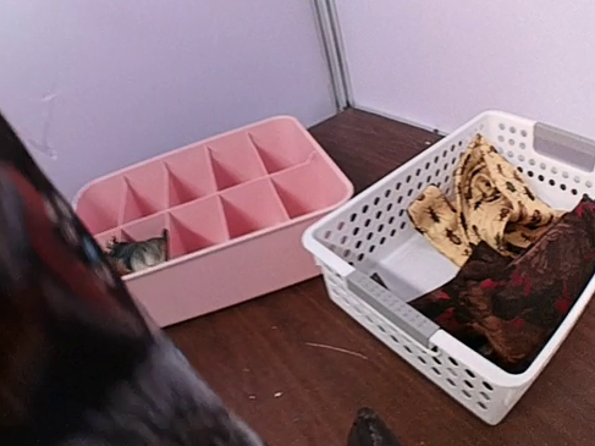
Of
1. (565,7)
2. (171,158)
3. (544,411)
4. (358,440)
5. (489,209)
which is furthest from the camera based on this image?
(171,158)

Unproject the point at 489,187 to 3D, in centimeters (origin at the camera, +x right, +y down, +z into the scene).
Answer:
(21.3, -3.7, 42.5)

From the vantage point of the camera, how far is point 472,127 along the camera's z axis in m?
0.427

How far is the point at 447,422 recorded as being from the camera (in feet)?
0.874

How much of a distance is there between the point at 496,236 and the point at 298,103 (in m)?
0.503

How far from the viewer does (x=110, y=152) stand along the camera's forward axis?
57.1cm

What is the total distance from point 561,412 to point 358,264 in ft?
0.747

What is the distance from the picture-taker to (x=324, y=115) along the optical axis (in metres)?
0.778

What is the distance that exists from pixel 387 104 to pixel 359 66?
86 millimetres

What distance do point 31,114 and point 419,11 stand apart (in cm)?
57.3

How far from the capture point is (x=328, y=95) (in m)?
0.767

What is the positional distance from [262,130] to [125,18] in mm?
259

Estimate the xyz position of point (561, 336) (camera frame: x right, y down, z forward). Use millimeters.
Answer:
(159, 69, 209)

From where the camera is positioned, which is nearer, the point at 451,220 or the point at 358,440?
the point at 358,440

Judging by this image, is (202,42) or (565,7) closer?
(565,7)

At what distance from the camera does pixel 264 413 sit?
0.999 ft

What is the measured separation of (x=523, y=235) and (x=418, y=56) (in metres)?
0.349

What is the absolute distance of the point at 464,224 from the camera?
392mm

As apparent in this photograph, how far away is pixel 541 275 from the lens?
246 mm

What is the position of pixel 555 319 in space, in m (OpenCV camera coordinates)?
(0.177, 0.067, 0.242)

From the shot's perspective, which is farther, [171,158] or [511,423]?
[171,158]

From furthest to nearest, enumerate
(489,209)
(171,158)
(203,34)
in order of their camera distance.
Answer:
(203,34) → (171,158) → (489,209)

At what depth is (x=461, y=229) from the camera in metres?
0.387
